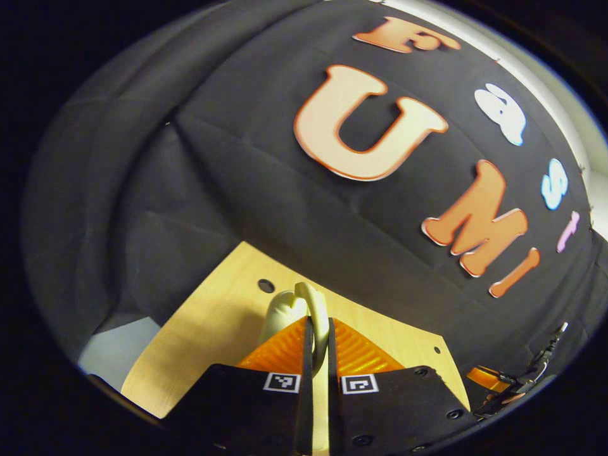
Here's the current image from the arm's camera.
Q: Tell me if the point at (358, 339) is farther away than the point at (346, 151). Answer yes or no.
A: No
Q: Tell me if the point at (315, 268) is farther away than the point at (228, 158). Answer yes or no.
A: Yes
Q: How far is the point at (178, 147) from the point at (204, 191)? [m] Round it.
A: About 0.21 meters
